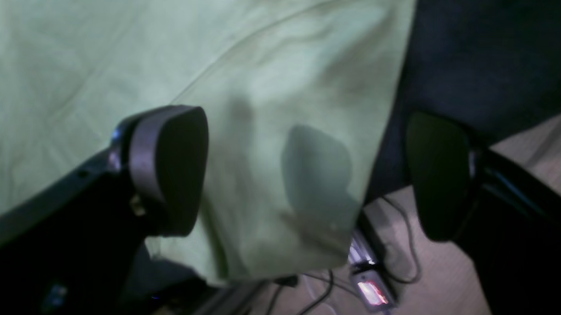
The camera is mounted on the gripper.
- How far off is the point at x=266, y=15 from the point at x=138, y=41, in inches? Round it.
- About 4 inches apart.
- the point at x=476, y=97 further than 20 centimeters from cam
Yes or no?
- No.
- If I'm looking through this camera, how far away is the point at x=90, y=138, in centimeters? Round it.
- Somewhere near 25 centimeters.
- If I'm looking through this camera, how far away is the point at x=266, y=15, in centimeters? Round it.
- Close to 16 centimeters.
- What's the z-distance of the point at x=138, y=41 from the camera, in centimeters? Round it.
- Estimated at 21 centimeters.
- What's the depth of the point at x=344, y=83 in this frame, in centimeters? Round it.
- It's 15 centimeters away.
